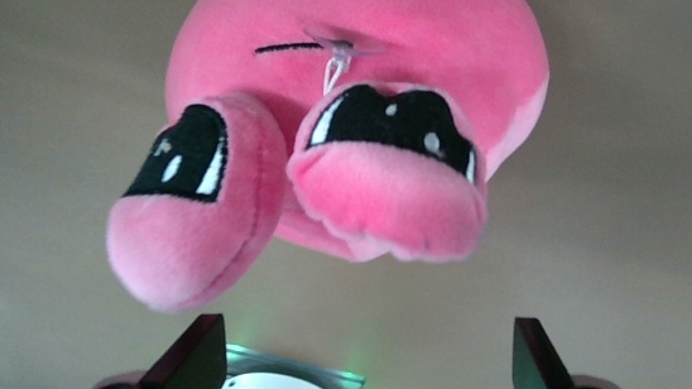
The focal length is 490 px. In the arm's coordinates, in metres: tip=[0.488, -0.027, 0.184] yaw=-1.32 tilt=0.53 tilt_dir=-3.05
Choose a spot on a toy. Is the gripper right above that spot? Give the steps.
Toy: pixel (366, 110)
Spot straight below the gripper: (411, 72)
Offset right in the image ≈ -0.001 m
Offset up in the image ≈ 0.074 m (measured parallel to the ground, though from here the point appears below the landing spot)
Image right, in the arm's axes = (cos(yaw), sin(yaw)) = (cos(-1.32), sin(-1.32)) = (0.248, -0.969)
Image up, in the arm's axes = (-sin(yaw), cos(yaw)) = (0.969, 0.248)
Move = offset right · image right + offset up · image up = -0.001 · (0.248, -0.969) + 0.074 · (0.969, 0.248) = (0.071, 0.019) m
Goal = tip + move = (0.488, -0.027) + (0.071, 0.019) = (0.559, -0.008) m
Length of the move = √(0.071² + 0.019²) = 0.073 m
Lined up (within 0.02 m)? 0.073 ≥ 0.02, so no
